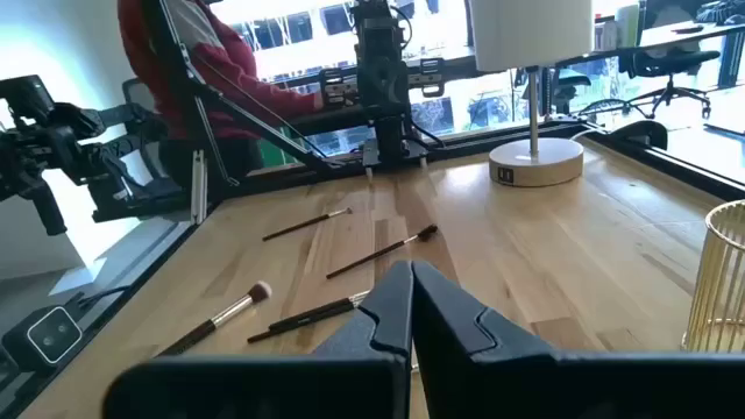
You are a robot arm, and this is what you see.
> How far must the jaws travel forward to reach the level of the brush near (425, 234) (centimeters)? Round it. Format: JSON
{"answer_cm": 34}
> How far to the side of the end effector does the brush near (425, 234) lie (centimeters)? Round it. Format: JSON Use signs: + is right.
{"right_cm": 5}
